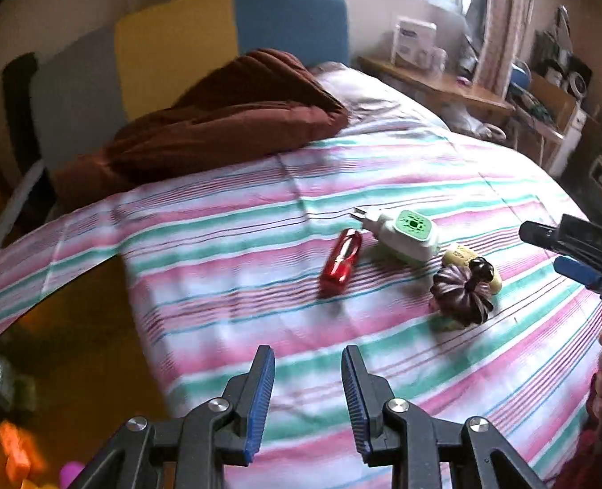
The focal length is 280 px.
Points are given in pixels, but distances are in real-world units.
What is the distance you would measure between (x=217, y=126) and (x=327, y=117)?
0.510 feet

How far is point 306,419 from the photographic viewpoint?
0.167 metres

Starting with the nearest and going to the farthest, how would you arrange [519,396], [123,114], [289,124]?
[519,396]
[289,124]
[123,114]

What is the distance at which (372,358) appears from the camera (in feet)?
0.658

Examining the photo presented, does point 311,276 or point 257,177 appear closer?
point 311,276

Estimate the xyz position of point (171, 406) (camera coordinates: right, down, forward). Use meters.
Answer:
(-0.102, 0.121, 0.167)

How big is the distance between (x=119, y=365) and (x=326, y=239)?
23.9 cm

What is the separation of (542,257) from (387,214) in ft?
0.855

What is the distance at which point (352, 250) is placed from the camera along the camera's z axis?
253 mm

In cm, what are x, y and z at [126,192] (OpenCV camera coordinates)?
(-26.1, -8.7, 34.9)

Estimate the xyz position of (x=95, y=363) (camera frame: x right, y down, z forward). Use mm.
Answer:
(-195, 104, 186)

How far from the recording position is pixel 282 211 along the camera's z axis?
12.38 inches

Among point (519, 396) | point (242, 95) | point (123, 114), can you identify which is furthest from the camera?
point (123, 114)

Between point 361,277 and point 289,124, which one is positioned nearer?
point 361,277

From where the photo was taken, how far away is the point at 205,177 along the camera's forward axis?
361mm

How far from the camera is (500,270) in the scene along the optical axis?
26.4 cm

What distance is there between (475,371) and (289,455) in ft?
0.565

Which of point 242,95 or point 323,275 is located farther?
point 242,95

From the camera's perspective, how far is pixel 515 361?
0.187 m

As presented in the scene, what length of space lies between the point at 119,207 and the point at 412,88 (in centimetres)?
94.2

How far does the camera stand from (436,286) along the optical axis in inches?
8.60

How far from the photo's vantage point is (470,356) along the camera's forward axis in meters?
0.196

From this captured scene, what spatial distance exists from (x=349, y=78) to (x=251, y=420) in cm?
75.0
